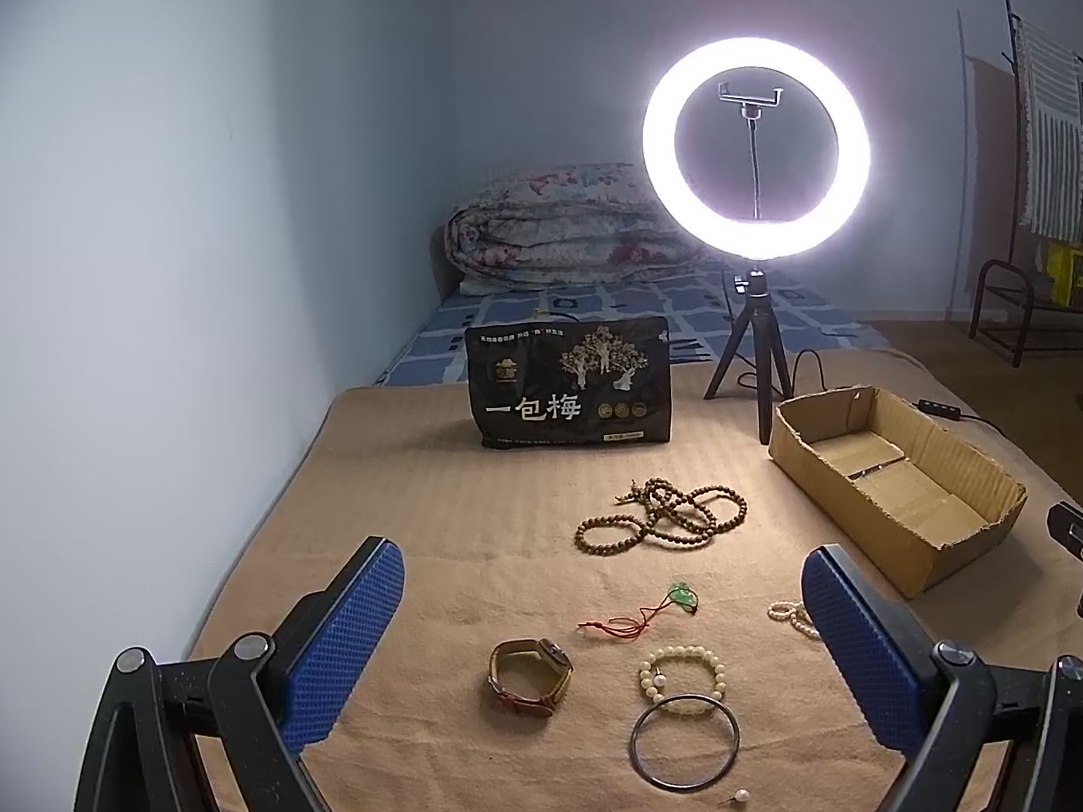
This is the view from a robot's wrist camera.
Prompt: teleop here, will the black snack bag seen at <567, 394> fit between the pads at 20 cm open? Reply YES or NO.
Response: YES.

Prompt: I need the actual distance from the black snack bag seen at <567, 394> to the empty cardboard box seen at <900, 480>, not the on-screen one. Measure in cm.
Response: The distance is about 39.3 cm.

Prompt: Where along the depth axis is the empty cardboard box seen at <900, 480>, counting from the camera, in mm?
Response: Its depth is about 464 mm.

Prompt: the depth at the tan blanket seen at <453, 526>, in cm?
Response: About 46.1 cm from the camera.

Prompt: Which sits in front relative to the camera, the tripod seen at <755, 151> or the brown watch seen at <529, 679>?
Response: The brown watch is nearer.

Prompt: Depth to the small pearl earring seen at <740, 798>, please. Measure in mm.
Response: 215 mm, roughly.

